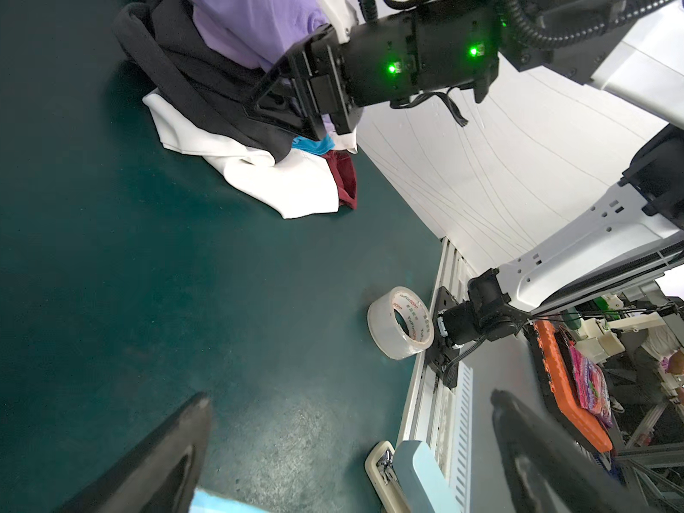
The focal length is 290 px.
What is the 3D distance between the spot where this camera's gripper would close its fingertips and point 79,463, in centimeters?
21.3

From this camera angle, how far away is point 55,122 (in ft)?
0.920

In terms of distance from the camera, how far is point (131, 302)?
25.4cm

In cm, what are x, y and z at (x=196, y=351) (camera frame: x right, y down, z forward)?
(-13.2, 8.0, 26.8)

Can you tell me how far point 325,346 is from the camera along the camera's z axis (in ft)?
1.194

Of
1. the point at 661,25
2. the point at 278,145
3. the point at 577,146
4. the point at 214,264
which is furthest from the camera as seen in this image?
the point at 577,146

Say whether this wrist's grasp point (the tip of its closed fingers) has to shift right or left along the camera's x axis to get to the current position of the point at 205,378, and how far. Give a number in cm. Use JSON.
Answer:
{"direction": "left", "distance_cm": 12.4}

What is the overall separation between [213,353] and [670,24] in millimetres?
443

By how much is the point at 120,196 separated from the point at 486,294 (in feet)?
1.710

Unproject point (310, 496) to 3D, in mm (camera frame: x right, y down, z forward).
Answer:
(-29, 208, 272)

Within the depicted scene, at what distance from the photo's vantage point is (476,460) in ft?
1.444

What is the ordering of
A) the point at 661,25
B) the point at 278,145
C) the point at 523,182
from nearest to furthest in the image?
the point at 661,25
the point at 278,145
the point at 523,182

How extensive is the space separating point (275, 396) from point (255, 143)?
283mm

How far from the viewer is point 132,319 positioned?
0.249m

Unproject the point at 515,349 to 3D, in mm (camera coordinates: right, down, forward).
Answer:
(465, 231, 753)

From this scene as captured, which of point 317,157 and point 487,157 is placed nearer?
point 317,157

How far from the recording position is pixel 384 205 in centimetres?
66.0

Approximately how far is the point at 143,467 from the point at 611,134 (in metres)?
0.815

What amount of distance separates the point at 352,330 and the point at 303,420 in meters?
0.132

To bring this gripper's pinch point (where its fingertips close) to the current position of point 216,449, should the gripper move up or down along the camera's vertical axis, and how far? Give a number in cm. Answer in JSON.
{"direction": "down", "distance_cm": 10.0}

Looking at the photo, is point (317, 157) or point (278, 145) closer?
point (278, 145)

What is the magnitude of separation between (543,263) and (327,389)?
0.358 meters

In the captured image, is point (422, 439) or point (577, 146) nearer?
point (422, 439)

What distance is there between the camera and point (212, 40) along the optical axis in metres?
0.302

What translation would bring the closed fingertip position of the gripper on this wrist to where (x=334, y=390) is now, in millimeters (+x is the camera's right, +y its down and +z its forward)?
(-11, 99, 247)

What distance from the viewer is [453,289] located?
68.4 cm

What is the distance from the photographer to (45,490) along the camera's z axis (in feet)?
0.596
